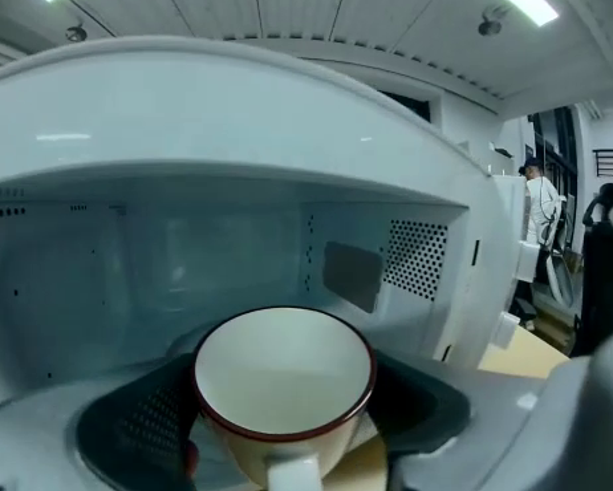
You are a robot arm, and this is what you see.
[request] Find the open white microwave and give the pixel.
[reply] column 178, row 254
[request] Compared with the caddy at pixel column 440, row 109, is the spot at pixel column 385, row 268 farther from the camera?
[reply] Caddy not visible.
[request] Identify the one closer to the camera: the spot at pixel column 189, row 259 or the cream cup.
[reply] cream cup
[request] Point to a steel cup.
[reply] Not in frame.
